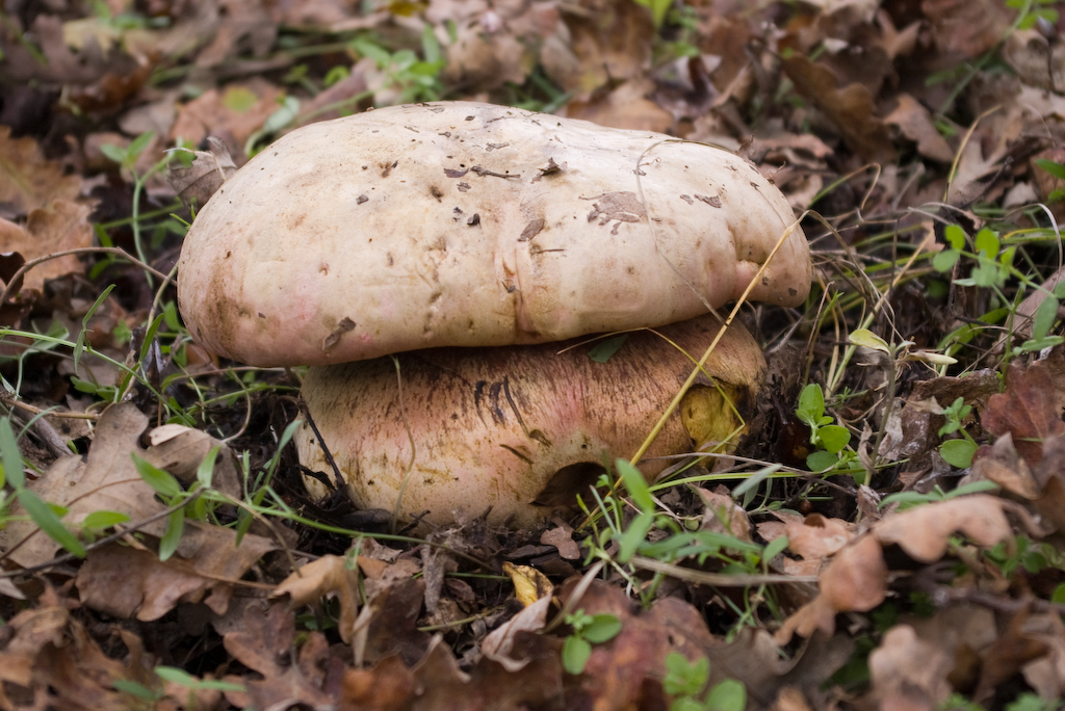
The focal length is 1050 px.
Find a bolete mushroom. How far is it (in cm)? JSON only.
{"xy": [485, 281], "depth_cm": 26.3}
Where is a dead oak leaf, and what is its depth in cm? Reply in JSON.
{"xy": [173, 575], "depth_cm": 25.1}
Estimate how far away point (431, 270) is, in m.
0.26
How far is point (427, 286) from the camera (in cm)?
25.9
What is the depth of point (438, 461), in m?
0.28
